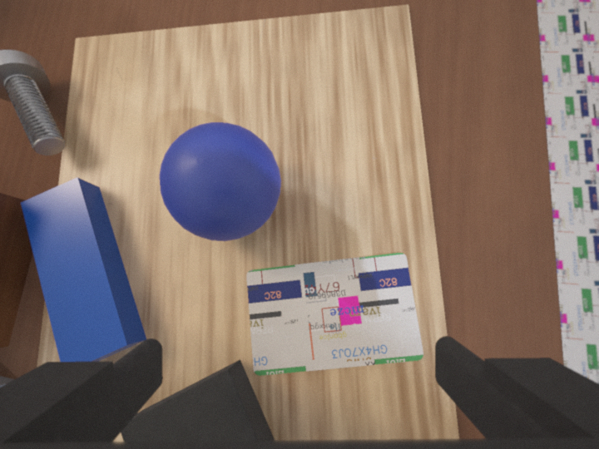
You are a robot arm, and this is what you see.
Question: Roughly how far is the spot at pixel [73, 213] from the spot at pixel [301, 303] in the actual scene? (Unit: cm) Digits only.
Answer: 13.1

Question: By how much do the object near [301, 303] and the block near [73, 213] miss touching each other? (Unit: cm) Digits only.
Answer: 5.7

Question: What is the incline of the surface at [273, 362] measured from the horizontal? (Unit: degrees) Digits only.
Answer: 0

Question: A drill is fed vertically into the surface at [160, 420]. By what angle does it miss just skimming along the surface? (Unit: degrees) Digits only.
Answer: 90

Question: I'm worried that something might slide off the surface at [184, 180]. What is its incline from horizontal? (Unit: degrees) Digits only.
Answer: 23

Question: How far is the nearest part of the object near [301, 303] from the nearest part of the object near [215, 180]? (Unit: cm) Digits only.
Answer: 2.1

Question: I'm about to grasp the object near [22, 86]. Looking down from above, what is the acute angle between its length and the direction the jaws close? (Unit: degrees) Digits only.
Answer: 58

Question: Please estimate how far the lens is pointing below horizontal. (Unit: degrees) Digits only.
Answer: 78

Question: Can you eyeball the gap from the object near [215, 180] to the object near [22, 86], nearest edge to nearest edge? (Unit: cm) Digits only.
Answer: 7.9

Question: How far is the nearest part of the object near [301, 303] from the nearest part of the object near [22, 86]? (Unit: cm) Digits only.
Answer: 13.2

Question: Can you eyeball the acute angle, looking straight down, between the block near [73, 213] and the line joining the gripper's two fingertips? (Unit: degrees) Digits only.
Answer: 67

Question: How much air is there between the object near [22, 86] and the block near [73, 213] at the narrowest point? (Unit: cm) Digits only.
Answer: 2.6

